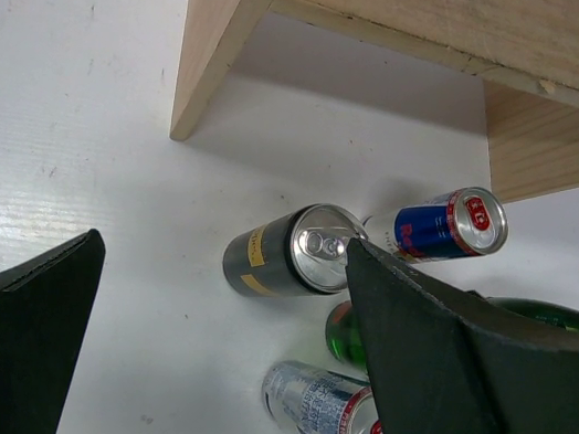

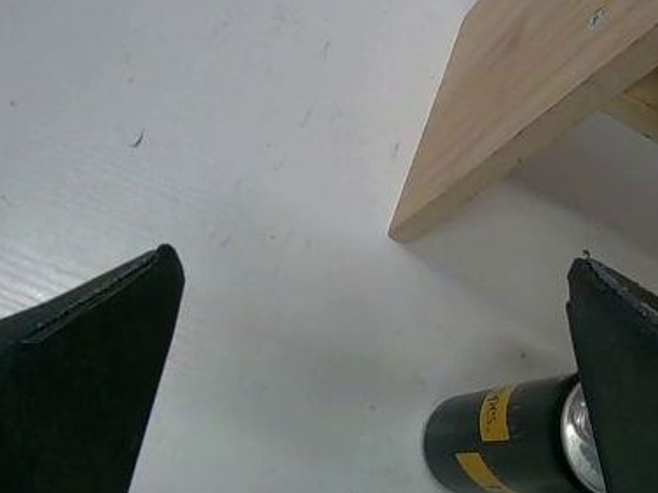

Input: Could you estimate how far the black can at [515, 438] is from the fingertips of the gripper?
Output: about 196 mm
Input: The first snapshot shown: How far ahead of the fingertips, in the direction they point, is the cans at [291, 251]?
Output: about 56 mm
